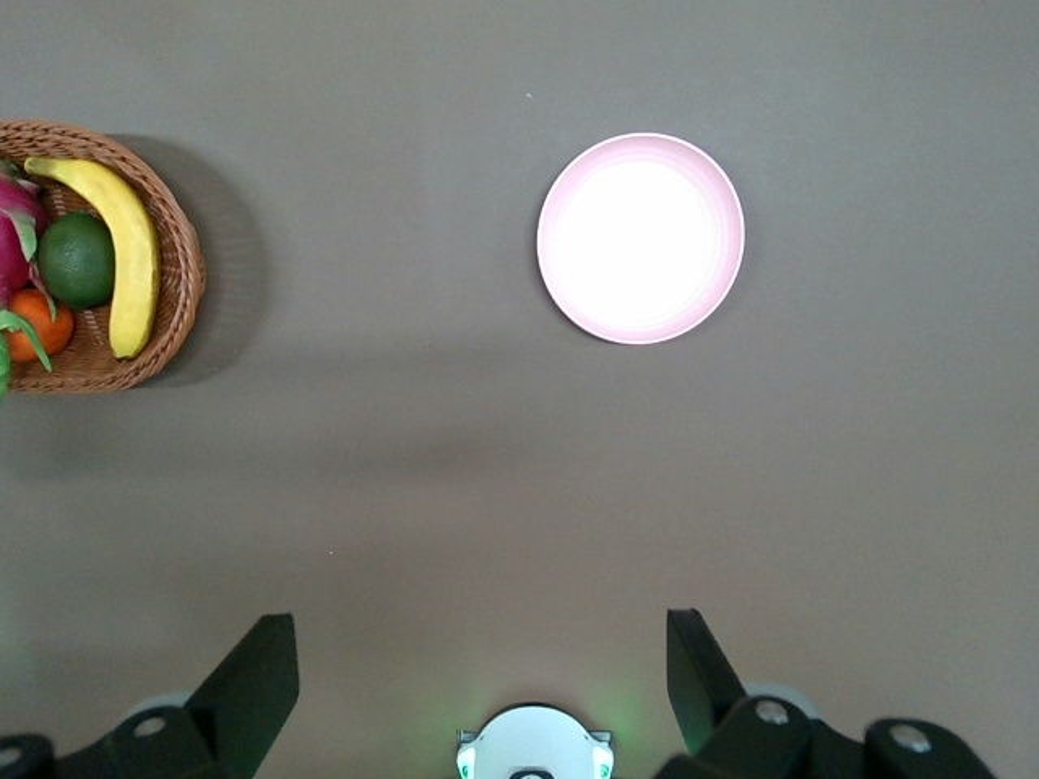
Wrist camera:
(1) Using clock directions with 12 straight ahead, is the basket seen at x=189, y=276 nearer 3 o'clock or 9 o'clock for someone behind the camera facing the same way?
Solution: 9 o'clock.
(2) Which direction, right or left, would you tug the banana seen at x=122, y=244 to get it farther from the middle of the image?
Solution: Left.
